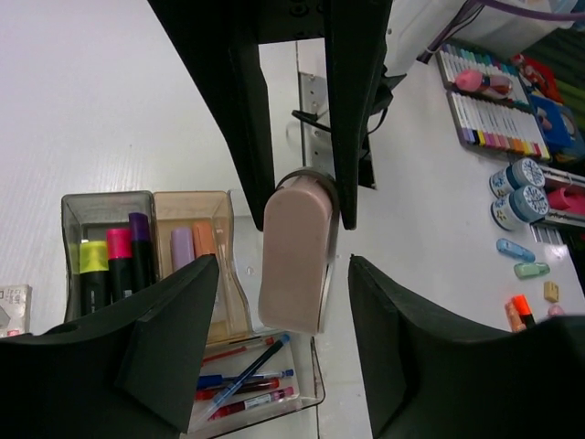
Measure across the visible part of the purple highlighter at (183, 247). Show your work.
Physical size ≈ 2.4 cm
Edges: (171, 249), (192, 247)
Size in the image = √((192 - 171)² + (249 - 247)²) = 21 px
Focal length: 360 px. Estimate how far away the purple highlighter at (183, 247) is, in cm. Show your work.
Distance = focal length × physical size / size in the image = 360 × 2.4 / 21 = 41.1 cm
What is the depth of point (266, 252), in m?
0.128
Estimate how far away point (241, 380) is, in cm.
37.8
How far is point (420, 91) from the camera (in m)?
0.740
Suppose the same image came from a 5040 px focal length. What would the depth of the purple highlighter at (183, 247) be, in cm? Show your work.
Distance = focal length × physical size / size in the image = 5040 × 2.4 / 21 = 576.0 cm
